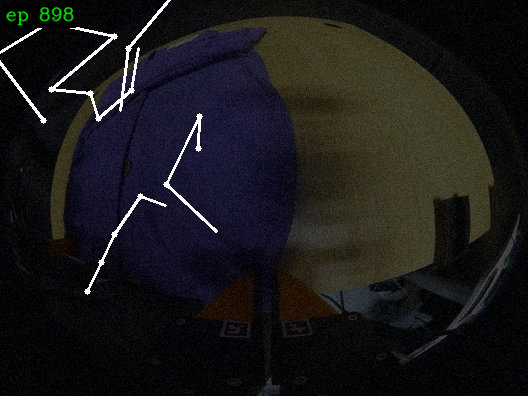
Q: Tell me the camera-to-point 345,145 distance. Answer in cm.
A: 13.2 cm.
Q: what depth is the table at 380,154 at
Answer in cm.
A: 12.8 cm.
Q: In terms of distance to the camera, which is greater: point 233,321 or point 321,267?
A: Point 321,267.
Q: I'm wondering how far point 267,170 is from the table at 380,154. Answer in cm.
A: 10.2 cm.
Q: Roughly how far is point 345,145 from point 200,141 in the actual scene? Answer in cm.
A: 12.3 cm.
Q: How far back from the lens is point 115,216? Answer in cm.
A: 13.8 cm.
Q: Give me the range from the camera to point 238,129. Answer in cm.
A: 13.8 cm.
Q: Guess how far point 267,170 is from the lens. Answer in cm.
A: 13.2 cm.
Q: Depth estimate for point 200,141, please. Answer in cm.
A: 14.1 cm.
